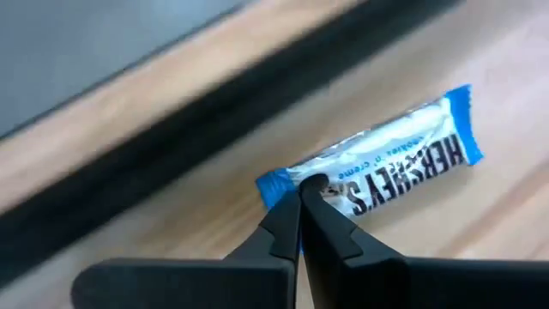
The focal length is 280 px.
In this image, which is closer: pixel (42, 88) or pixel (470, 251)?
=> pixel (42, 88)
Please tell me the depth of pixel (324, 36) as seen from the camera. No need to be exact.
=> about 10 cm
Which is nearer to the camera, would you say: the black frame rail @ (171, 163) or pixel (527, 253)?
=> the black frame rail @ (171, 163)
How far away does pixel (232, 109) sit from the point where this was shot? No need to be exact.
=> about 9 cm
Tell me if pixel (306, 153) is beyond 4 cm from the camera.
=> yep
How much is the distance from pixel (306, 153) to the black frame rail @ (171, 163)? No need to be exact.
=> about 5 cm
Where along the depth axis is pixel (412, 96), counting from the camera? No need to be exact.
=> about 10 cm
